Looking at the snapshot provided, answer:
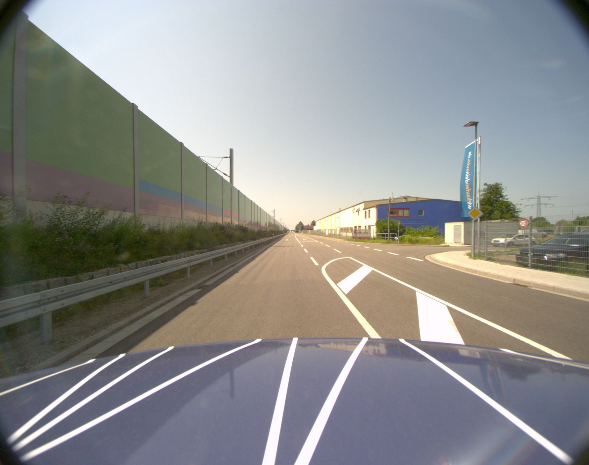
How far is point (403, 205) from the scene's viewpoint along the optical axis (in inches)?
1512

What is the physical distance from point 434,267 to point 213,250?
12153 millimetres

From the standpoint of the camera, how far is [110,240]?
20.4ft

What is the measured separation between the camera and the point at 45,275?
447 cm

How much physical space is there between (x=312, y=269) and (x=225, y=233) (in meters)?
11.1

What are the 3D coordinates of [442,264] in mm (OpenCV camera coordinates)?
(7754, 1555, 10911)

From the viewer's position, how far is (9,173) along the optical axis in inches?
190

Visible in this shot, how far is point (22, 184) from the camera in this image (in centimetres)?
507

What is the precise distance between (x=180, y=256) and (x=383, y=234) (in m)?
33.7

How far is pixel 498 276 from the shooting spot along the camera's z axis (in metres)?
7.64

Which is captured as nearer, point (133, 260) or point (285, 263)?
point (133, 260)

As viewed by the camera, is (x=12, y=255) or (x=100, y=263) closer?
(x=12, y=255)

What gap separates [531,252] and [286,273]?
962 centimetres

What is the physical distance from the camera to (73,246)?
5201 millimetres

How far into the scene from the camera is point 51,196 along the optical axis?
18.7 ft

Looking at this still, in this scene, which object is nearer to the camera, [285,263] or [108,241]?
[108,241]

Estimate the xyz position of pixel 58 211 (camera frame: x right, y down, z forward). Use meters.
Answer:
(-6.23, -0.60, 5.43)

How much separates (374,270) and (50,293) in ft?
32.1

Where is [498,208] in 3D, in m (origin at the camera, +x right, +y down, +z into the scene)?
(32.47, -4.23, 33.11)

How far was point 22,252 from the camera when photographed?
3.58 meters

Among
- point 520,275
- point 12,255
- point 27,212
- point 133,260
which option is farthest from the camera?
point 520,275

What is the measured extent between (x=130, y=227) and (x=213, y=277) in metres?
3.24

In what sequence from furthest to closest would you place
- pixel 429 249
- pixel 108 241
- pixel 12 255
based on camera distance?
pixel 429 249 → pixel 108 241 → pixel 12 255
